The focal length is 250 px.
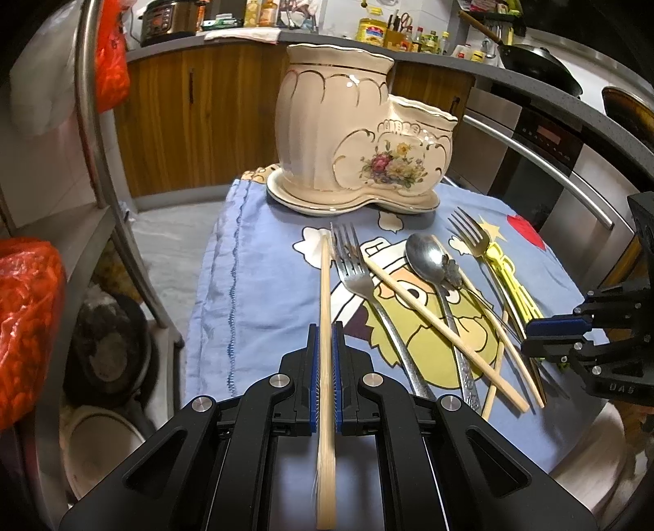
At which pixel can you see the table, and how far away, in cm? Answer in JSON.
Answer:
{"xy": [261, 253], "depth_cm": 18.4}

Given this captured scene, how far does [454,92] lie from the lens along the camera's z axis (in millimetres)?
575

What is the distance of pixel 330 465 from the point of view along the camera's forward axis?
0.076m

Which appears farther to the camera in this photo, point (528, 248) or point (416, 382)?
point (528, 248)

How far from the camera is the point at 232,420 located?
65 millimetres

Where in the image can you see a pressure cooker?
(167, 18)

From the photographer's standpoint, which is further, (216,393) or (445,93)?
(445,93)

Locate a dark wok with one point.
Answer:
(536, 61)

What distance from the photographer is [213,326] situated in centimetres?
13.7

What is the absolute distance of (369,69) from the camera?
0.438 feet

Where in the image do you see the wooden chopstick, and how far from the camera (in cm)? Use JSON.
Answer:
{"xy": [325, 286], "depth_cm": 16.4}

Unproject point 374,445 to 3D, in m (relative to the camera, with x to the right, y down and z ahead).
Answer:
(0.024, 0.089, 0.105)

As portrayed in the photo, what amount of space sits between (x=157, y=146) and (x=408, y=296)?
44.70 inches

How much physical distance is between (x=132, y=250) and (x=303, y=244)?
1.255 ft

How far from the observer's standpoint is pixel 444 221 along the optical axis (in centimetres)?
27.0

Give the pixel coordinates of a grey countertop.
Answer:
[469, 68]

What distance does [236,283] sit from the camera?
0.526ft

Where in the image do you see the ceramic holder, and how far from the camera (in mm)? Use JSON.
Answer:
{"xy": [360, 135], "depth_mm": 164}

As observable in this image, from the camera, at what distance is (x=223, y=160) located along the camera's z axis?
96.3 centimetres

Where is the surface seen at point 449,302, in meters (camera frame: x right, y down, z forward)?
(0.096, 0.025, 0.183)

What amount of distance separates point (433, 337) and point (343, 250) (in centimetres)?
9.7

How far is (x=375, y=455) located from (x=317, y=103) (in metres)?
0.215

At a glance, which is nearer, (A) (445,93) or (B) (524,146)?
(B) (524,146)
